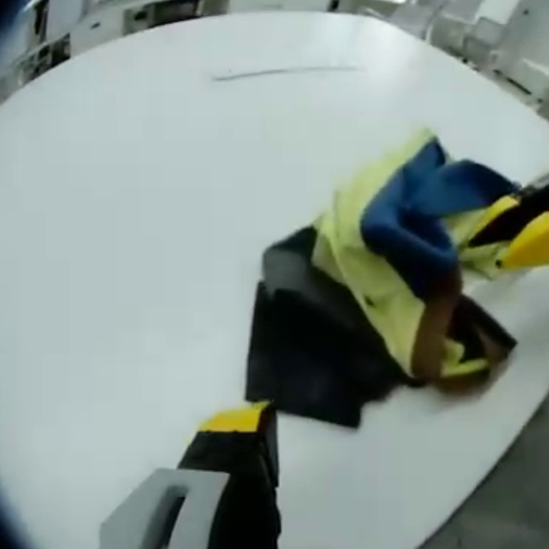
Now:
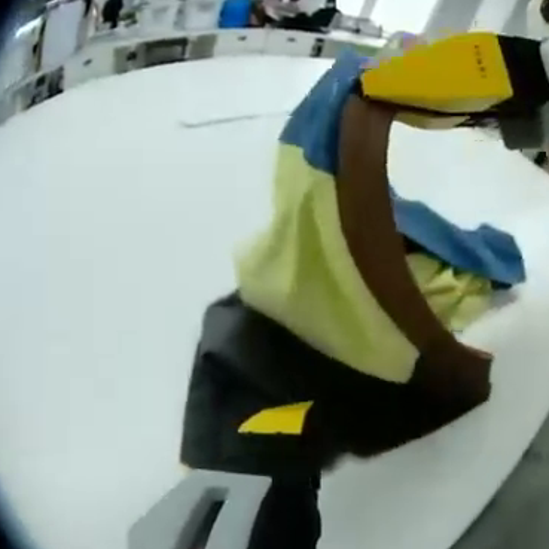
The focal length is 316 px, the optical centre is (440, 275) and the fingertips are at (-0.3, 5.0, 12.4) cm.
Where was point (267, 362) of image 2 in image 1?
[331, 303]
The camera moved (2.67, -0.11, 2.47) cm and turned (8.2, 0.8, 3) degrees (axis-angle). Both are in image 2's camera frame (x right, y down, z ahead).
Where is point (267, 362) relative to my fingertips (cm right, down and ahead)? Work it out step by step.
Same point in image 1: (331, 303)
Lens distortion: too large to triangulate
Estimated depth ≈ 15.5 cm
Right of the camera ≈ -9.8 cm
Down from the camera ≈ 4.9 cm
From the fingertips = (right, down, depth) - fingertips = (-9.8, 4.9, 15.5) - (-0.3, 5.0, 12.4) = (-9.5, -0.1, 3.1) cm
Between the fingers? no
